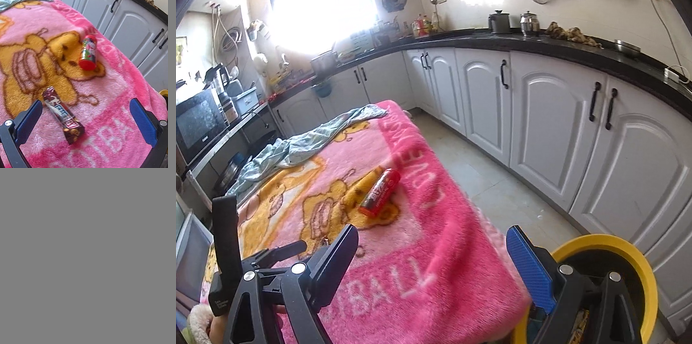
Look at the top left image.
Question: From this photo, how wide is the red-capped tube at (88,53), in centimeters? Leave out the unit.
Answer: 3

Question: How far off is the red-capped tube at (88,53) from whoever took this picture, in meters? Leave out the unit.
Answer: 0.20

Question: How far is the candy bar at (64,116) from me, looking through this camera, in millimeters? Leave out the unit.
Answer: 132

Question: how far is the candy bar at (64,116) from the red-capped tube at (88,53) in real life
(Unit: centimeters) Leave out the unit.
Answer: 12

